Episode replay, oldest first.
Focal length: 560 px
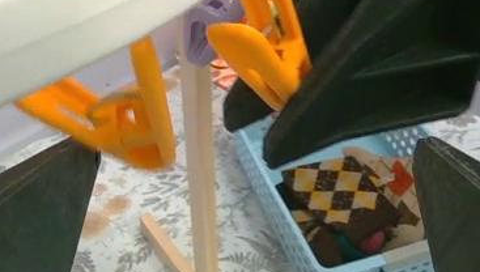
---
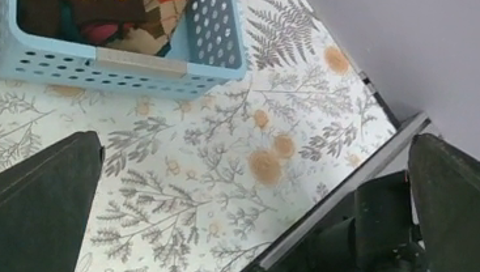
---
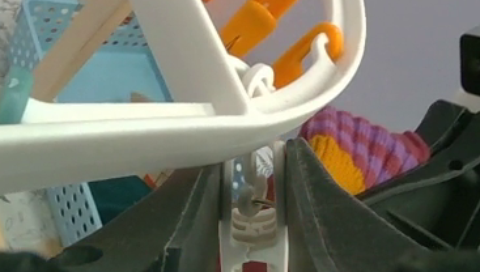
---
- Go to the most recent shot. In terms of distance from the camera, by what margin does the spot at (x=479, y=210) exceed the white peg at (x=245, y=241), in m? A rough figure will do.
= 0.16
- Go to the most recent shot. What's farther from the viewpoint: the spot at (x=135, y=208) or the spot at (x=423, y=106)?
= spot at (x=423, y=106)
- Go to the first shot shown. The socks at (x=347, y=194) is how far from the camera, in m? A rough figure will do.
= 0.62
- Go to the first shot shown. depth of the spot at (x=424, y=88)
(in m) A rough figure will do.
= 0.19
